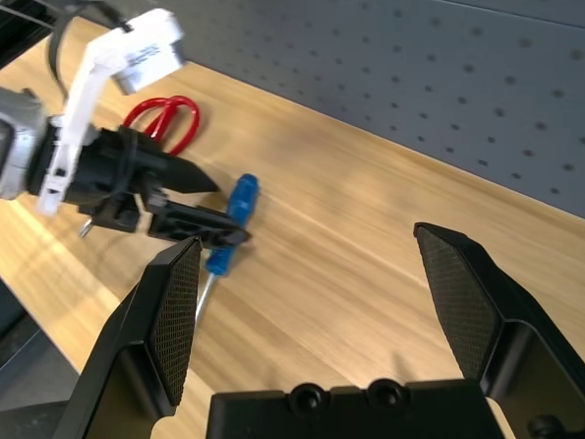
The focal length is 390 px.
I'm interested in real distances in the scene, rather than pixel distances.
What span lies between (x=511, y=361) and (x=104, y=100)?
513 mm

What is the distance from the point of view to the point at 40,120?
234 mm

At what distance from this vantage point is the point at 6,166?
22.8 centimetres

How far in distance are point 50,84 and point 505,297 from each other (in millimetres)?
606

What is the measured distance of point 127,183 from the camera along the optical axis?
0.266 m

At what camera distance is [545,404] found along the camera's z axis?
0.074 meters

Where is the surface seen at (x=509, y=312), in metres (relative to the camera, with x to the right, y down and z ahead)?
(0.046, 0.020, 0.081)

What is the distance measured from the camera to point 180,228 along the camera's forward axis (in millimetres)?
281

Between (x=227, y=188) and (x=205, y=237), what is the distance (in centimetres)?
7.9

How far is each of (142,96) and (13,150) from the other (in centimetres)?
25.8

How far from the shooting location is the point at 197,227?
286mm

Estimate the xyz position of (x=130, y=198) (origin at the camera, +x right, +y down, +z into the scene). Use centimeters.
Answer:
(-11.8, -1.5, 27.9)

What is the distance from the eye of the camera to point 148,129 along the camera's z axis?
1.369 feet

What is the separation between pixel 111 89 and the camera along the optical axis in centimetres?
48.4

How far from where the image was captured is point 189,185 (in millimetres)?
314

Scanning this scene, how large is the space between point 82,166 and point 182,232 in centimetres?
7.9

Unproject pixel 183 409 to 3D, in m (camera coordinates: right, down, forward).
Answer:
(-0.076, 0.133, 0.267)
